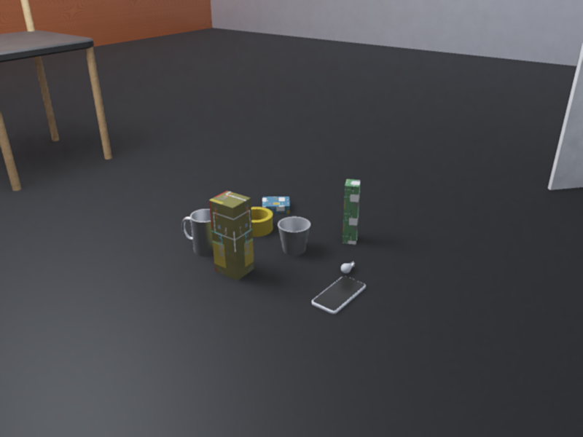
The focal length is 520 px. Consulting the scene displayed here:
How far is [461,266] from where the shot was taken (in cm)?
137.7

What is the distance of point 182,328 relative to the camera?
1159mm

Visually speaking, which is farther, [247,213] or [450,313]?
[247,213]

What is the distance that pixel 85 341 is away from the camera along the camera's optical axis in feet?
3.690

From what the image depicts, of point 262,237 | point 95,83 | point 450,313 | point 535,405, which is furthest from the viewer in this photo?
point 95,83

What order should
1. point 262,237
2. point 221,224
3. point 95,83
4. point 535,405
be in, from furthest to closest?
1. point 95,83
2. point 262,237
3. point 221,224
4. point 535,405

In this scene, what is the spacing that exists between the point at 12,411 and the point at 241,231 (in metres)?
0.601

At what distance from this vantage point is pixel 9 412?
953mm

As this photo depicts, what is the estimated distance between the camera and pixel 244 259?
1.326 metres

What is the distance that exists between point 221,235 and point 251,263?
120mm

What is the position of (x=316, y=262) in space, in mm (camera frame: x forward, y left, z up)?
(1400, -67, -118)

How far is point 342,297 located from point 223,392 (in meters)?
0.384

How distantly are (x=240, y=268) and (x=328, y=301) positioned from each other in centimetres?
24.3

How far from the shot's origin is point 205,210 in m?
1.449

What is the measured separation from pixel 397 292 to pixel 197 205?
2.472 feet

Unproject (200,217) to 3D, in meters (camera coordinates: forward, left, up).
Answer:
(1.453, 0.254, 0.003)

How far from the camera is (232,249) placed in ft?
4.229

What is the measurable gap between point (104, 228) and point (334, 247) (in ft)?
2.288

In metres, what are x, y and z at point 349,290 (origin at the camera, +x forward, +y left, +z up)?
(1.269, -0.141, -0.176)

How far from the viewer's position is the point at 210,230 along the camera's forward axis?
4.583ft

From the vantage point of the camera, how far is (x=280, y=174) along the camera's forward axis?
6.388 feet

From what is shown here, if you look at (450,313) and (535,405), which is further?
(450,313)

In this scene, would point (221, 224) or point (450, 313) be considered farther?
point (221, 224)
